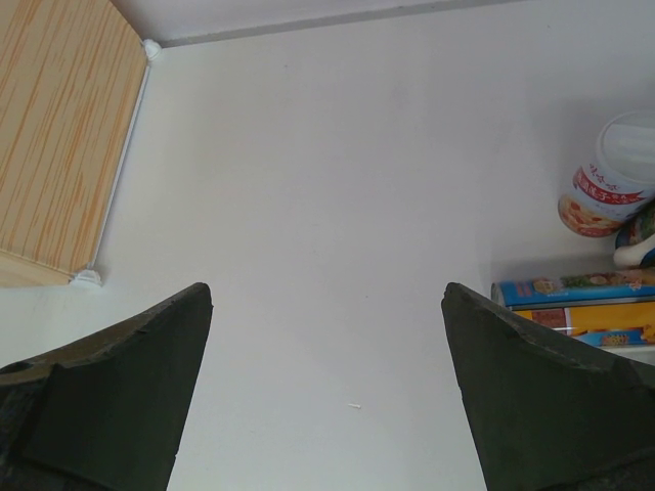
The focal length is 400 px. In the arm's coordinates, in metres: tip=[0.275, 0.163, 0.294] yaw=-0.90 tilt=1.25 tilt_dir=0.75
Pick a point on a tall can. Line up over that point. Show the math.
Tall can: at (612, 186)
Where the gripper would land: (392, 354)
Error right in the picture ≈ 0.194 m
Error up in the picture ≈ 0.119 m
Picture right, in the arm's axes = (cos(yaw), sin(yaw)) = (cos(-0.90), sin(-0.90)) = (0.622, -0.783)
Picture up, in the arm's axes = (-sin(yaw), cos(yaw)) = (0.783, 0.622)
Move = error right * picture right + error up * picture up = 0.194 * (0.622, -0.783) + 0.119 * (0.783, 0.622) = (0.214, -0.078) m
New position = tip + move = (0.275, 0.163) + (0.214, -0.078) = (0.489, 0.085) m
Length of the move = sqrt(0.214^2 + (-0.078)^2) = 0.228 m
Already lined up (within 0.02 m)? 0.228 >= 0.02, so no
